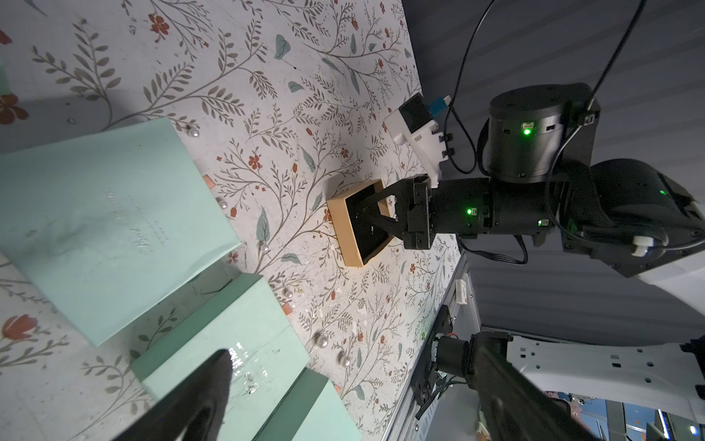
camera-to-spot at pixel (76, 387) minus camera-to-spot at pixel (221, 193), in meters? Estimated -0.070 m.
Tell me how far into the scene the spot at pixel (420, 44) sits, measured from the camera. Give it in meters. Estimated at 0.571 m.
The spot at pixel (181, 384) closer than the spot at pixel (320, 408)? yep
